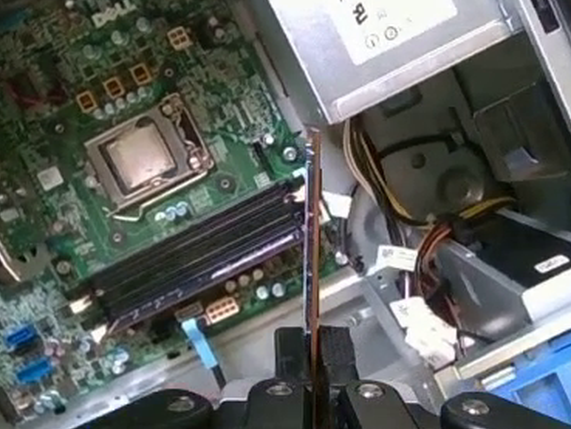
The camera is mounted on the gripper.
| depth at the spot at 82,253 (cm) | 38 |
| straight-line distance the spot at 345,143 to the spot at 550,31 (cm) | 16 |
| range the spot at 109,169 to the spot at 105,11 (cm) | 9 |
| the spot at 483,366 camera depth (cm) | 24 |
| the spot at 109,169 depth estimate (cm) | 37 |
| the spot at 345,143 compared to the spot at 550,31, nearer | spot at 550,31 |
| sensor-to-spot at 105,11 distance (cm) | 36 |
